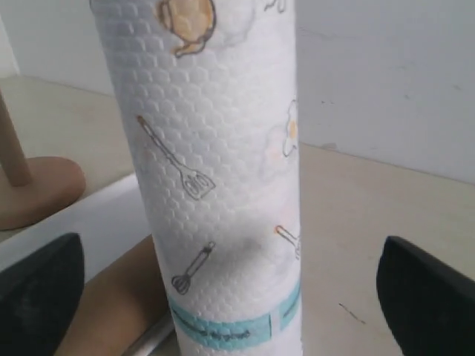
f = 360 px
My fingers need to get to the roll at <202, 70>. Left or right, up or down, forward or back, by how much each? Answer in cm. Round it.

1 centimetre left, then 6 centimetres up, then 3 centimetres forward.

